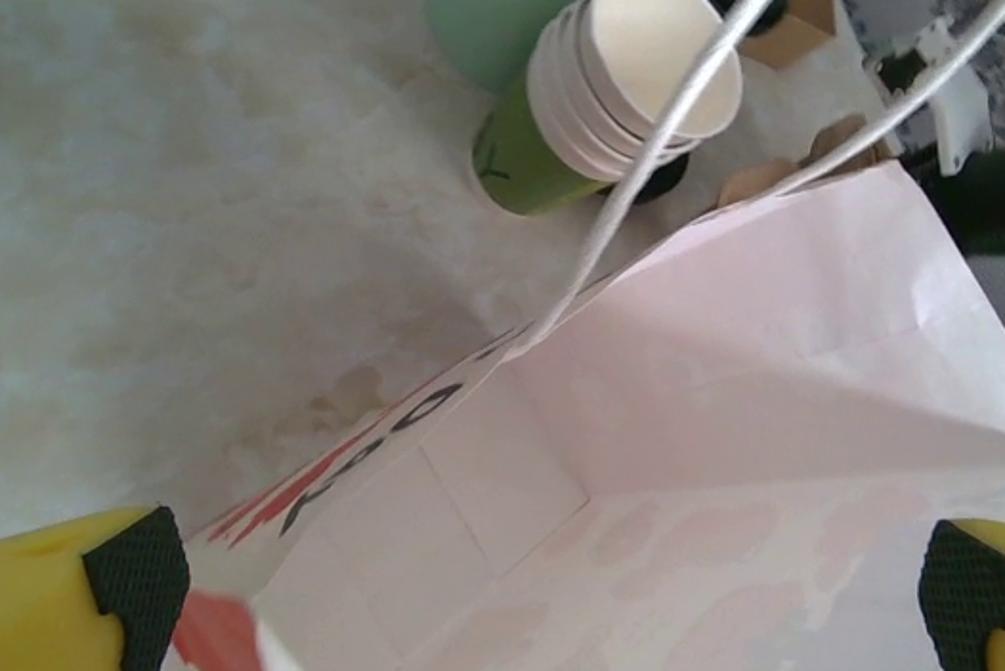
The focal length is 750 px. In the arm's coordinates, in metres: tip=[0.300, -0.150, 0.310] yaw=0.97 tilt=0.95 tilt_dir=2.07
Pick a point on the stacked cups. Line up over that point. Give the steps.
Stacked cups: at (637, 71)
Going straight down, the gripper lands at: (193, 553)
Gap right in the picture ≈ 0.127 m
Gap up in the picture ≈ 0.201 m
Picture right, in the arm's axes = (cos(yaw), sin(yaw)) = (cos(0.97), sin(0.97)) = (0.565, 0.825)
Picture up, in the arm's axes = (-sin(yaw), cos(yaw)) = (-0.825, 0.565)
Move = gap right * picture right + gap up * picture up = 0.127 * (0.565, 0.825) + 0.201 * (-0.825, 0.565) = (-0.094, 0.218) m
New position = tip + move = (0.300, -0.150) + (-0.094, 0.218) = (0.206, 0.068) m
Length of the move = sqrt((-0.094)^2 + 0.218^2) = 0.237 m
Lined up before moving (within 0.02 m)? 0.237 >= 0.02, so no
